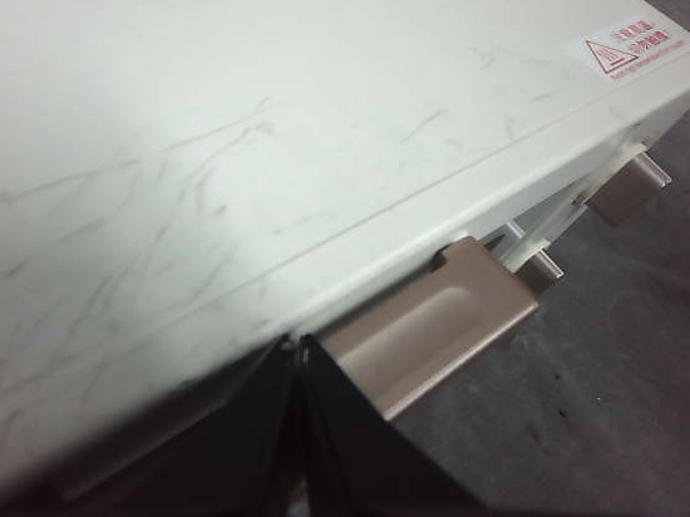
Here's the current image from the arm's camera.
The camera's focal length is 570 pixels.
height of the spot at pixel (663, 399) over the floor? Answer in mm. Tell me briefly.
It's 0mm up.

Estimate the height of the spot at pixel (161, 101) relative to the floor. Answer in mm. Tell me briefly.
It's 206mm up.

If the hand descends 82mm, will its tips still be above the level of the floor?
yes

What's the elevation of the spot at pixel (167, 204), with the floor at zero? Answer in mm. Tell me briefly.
It's 206mm up.

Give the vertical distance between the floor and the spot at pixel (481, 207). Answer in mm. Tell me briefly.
It's 205mm up.

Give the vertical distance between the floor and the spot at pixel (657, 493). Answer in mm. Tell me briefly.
It's 0mm up.

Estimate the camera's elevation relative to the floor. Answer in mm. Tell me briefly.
The camera is at 315mm.

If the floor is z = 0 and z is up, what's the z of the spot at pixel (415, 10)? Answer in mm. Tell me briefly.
It's 207mm up.

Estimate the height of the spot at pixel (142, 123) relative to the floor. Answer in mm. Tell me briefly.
It's 206mm up.

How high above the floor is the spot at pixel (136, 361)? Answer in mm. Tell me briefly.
It's 205mm up.

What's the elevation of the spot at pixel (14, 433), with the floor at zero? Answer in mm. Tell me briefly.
It's 204mm up.

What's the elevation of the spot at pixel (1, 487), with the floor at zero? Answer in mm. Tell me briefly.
Its height is 201mm.

